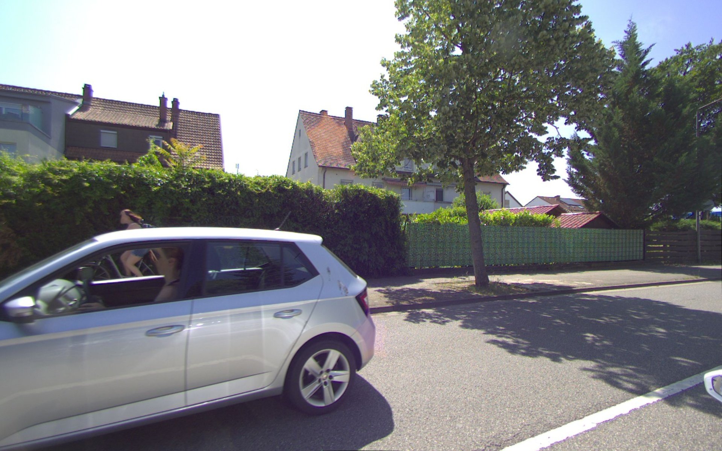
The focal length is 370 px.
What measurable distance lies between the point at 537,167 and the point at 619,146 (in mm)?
10410

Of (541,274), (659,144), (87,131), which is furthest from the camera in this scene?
(87,131)

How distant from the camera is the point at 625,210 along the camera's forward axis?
17.8 metres

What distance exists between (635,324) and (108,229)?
407 inches

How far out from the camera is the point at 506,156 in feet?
32.8

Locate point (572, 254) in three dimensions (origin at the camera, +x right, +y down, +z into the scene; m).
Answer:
(8.99, 1.08, 15.96)

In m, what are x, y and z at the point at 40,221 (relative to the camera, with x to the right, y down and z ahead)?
(-6.42, -0.13, 7.36)

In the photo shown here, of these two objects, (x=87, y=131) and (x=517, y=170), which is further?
(x=87, y=131)

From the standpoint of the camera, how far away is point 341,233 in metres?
10.5

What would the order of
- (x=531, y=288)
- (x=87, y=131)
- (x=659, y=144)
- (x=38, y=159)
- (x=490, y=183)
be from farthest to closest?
(x=490, y=183), (x=87, y=131), (x=38, y=159), (x=659, y=144), (x=531, y=288)

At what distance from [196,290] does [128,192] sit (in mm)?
6613

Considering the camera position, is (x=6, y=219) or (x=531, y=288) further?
(x=531, y=288)

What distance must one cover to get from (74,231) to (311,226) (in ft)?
17.0

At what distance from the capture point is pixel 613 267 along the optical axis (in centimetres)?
1639

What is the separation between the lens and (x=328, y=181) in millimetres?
30864

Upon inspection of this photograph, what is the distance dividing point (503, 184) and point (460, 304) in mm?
34689

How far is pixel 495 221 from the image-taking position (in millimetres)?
14075

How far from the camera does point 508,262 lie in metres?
14.2

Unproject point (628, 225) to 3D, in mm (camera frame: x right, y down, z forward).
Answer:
(13536, -140, 18953)

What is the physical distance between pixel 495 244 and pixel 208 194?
33.2 ft

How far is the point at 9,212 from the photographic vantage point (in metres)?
6.94

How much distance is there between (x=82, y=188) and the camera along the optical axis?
7.63m

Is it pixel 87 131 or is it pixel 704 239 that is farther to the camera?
pixel 87 131
